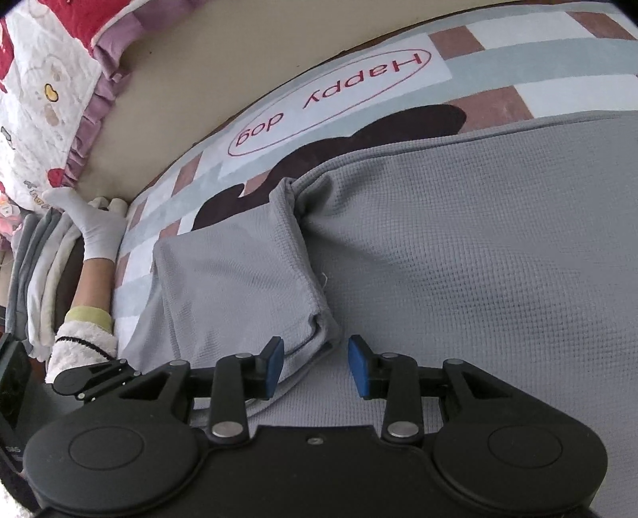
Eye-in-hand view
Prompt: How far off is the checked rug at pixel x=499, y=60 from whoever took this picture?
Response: I'd say 17.4 cm.

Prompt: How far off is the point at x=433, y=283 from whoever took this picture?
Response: I'd say 14.2 cm.

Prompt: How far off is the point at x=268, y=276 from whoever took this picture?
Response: I'd say 20.2 cm.

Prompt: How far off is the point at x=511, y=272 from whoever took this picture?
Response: I'd say 12.1 cm.

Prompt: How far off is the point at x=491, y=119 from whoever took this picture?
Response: I'd say 17.0 cm.

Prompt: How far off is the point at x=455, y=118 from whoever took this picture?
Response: I'd say 18.8 cm.

